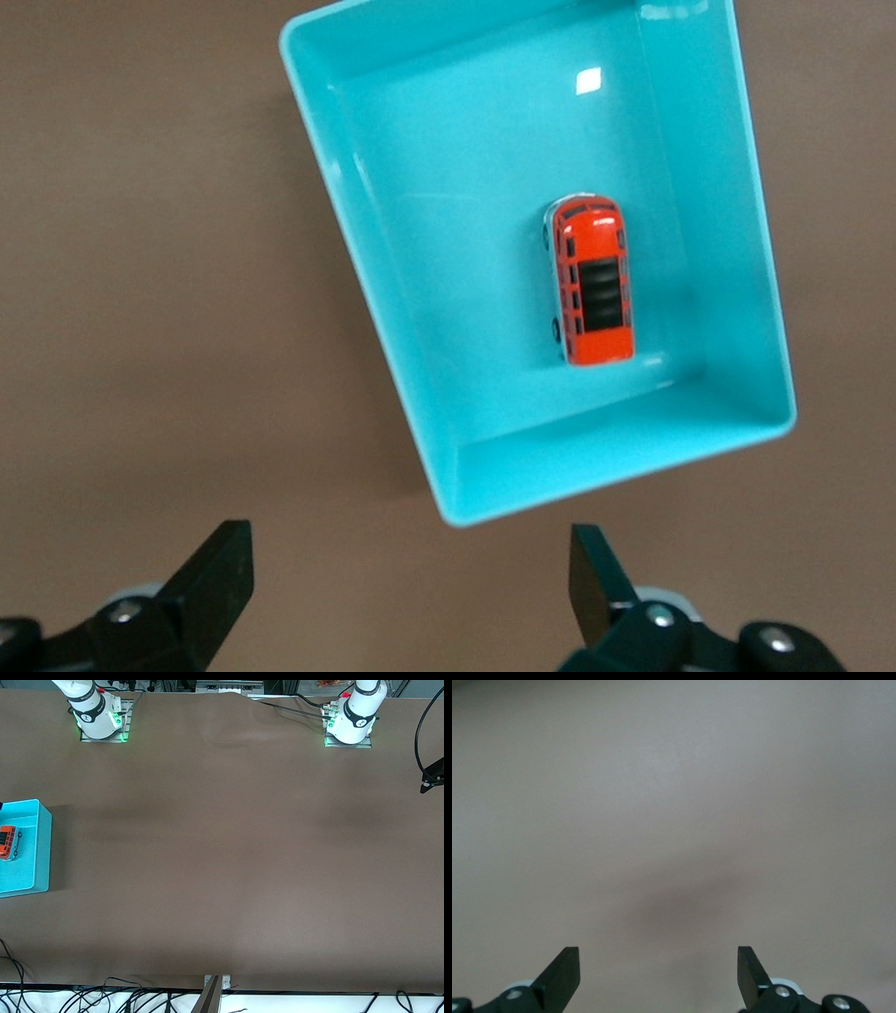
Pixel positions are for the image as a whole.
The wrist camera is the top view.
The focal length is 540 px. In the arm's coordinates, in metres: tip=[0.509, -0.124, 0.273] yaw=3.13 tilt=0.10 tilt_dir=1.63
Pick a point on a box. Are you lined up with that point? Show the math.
Box: pixel (421, 421)
Spot straight below the gripper: (432, 339)
Gap right in the image ≈ -0.007 m
Gap up in the image ≈ -0.039 m
Image right, in the arm's axes = (cos(yaw), sin(yaw)) = (cos(3.13), sin(3.13)) = (-1.000, 0.012)
Image up, in the arm's axes = (-sin(yaw), cos(yaw)) = (-0.012, -1.000)
Move = gap right × image right + gap up × image up = -0.007 × (-1.000, 0.012) + (-0.039) × (-0.012, -1.000) = (0.007, 0.039) m
Goal = tip + move = (0.509, -0.124) + (0.007, 0.039) = (0.516, -0.085) m
Length of the move = √(0.007² + 0.039²) = 0.040 m
Lined up (within 0.02 m)? 0.040 ≥ 0.02, so no
